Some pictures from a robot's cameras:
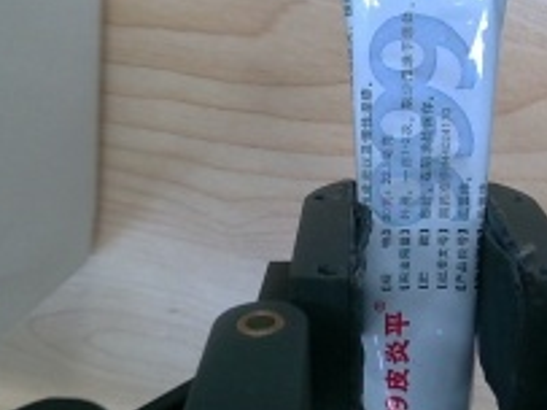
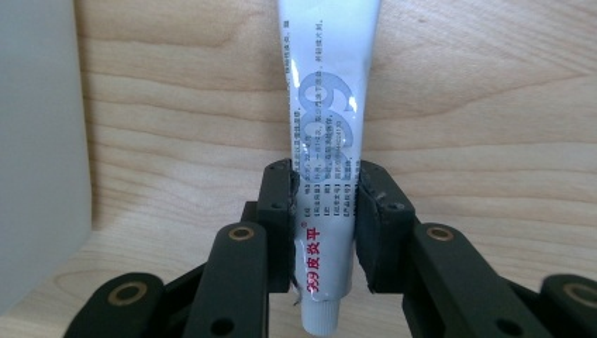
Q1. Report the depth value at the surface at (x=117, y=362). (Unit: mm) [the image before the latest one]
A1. 225 mm

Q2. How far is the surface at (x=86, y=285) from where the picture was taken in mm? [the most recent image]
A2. 142 mm

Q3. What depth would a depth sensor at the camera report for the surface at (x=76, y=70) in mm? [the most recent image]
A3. 103 mm

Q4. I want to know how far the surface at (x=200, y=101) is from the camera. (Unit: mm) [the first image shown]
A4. 188 mm

